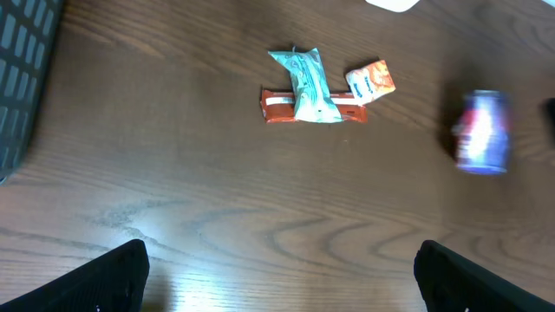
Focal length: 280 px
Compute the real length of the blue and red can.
14.3 centimetres
